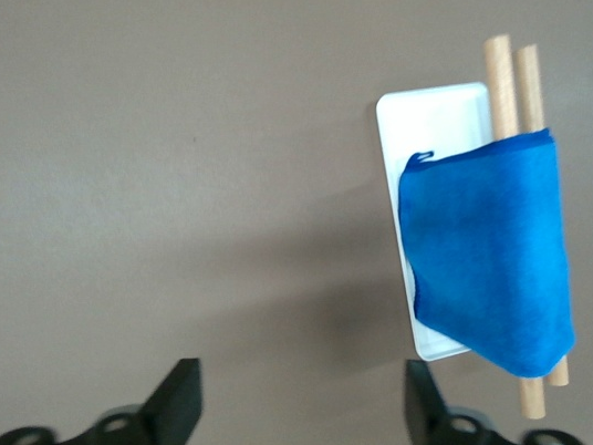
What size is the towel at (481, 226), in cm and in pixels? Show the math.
Actual span ≈ 14.5 cm
Opposite edges: (474, 150), (496, 363)
Apparent span = √((496 - 474)² + (363 - 150)²) = 214 px
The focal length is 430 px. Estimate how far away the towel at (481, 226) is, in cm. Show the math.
Distance = focal length · actual span / apparent span = 430 · 14.5 / 214 = 29.1 cm
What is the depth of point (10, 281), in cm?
32.6
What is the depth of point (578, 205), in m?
0.42
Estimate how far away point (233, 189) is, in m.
0.36
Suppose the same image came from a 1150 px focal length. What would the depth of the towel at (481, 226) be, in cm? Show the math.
Distance = focal length · actual span / apparent span = 1150 · 14.5 / 214 = 77.9 cm
